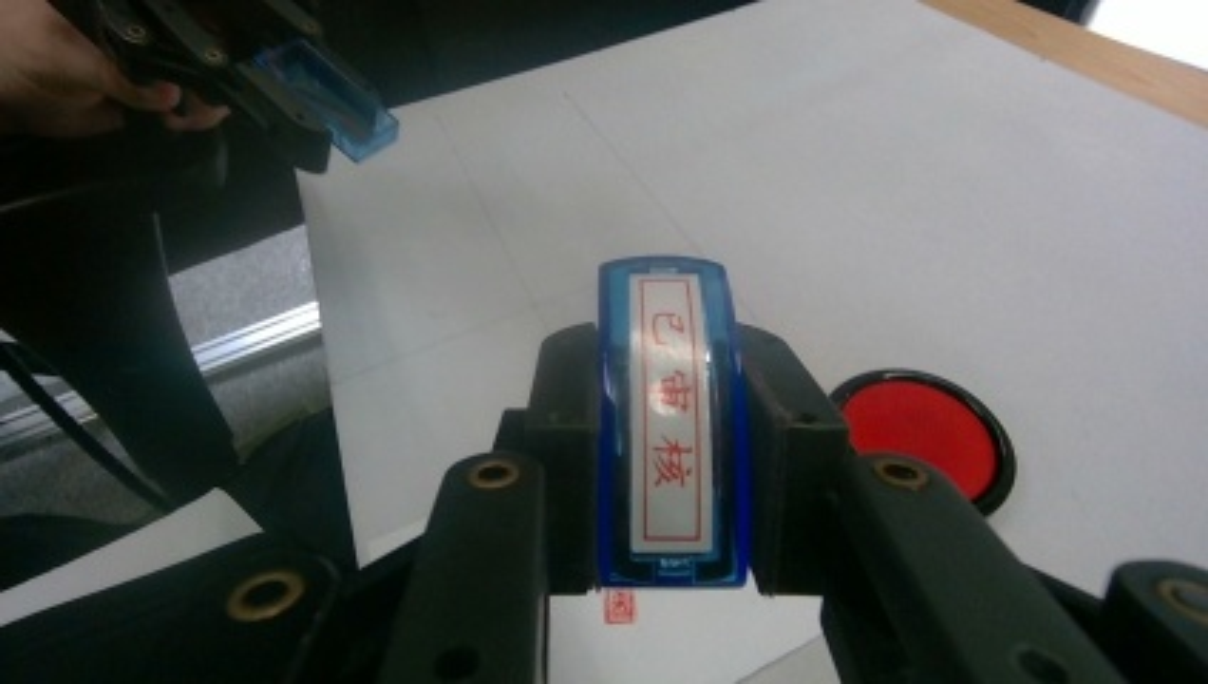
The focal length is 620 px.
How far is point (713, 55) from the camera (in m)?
0.47
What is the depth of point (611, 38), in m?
0.93
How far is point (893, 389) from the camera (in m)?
0.25
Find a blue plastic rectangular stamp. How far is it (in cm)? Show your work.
Location: (673, 420)
Edges: (673, 257), (673, 585)
Size in pixels = 585 - 257 = 328 px
True size ≈ 4.8 cm
Depth = focal length × true size / size in pixels = 620 × 4.8 / 328 = 9.1 cm
